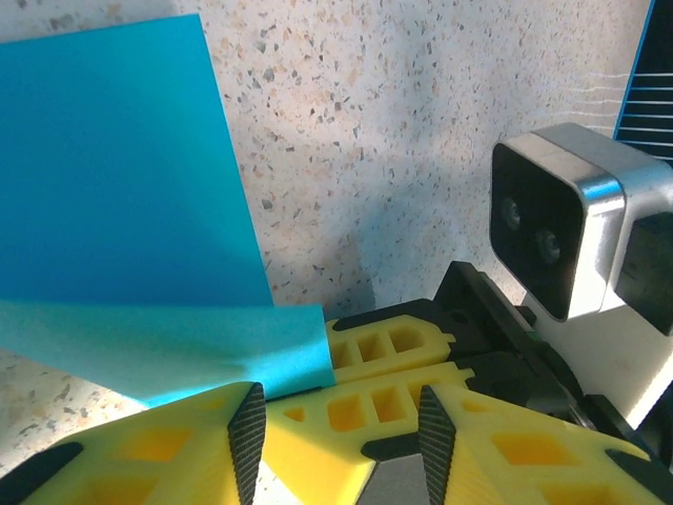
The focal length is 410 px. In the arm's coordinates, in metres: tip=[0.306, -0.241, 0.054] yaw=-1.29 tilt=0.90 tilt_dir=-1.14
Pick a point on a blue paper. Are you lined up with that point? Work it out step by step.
Blue paper: at (124, 209)
Where the gripper would land, going straight down: (261, 356)
Gap right in the picture ≈ -0.022 m
Gap up in the picture ≈ 0.043 m
Picture right, in the arm's axes = (cos(yaw), sin(yaw)) = (cos(-1.29), sin(-1.29)) = (0.277, -0.961)
Picture up, in the arm's axes = (-sin(yaw), cos(yaw)) = (0.961, 0.277)
Move = gap right * picture right + gap up * picture up = -0.022 * (0.277, -0.961) + 0.043 * (0.961, 0.277) = (0.035, 0.033) m
New position = tip + move = (0.306, -0.241) + (0.035, 0.033) = (0.341, -0.208) m
Distance to move = sqrt(0.035^2 + 0.033^2) = 0.048 m
Lined up (within 0.02 m)? 0.048 >= 0.02, so no
